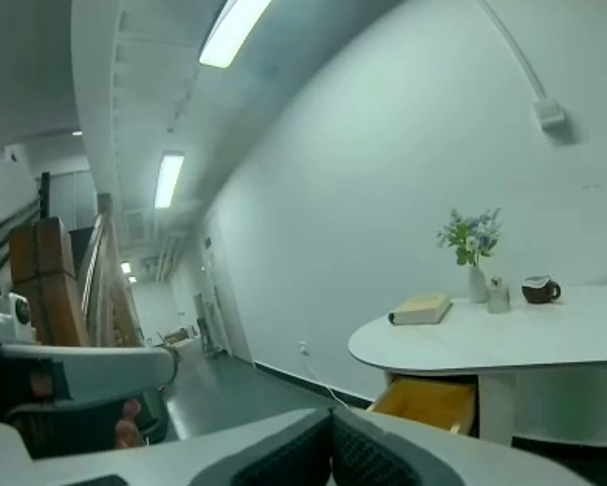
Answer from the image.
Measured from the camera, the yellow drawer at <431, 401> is 0.46 metres away.
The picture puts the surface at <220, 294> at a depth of 3.21 metres.
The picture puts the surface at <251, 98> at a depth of 1.96 metres.
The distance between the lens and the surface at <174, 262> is 4.74 metres.
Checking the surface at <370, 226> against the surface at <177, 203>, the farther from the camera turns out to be the surface at <177, 203>.
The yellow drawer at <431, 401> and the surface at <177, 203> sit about 3.42 metres from each other.
